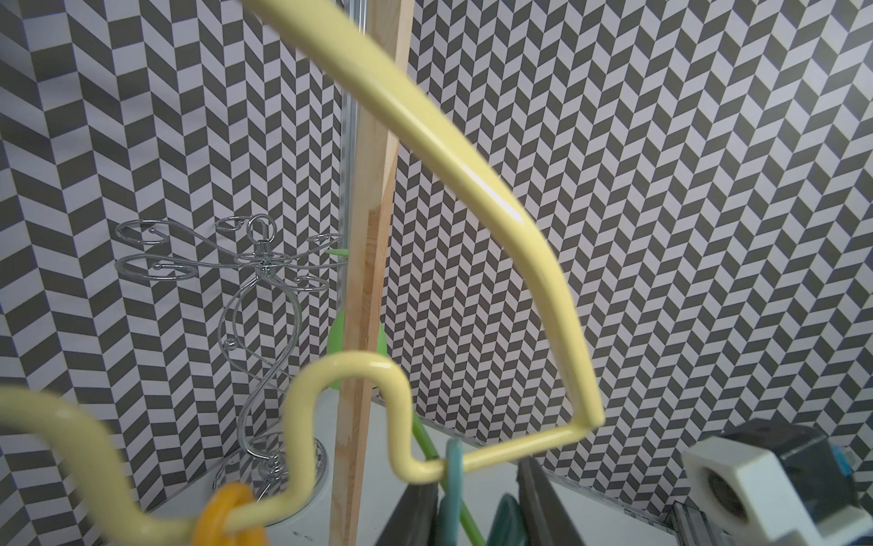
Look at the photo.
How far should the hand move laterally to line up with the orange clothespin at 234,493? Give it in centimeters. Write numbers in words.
left by five centimetres

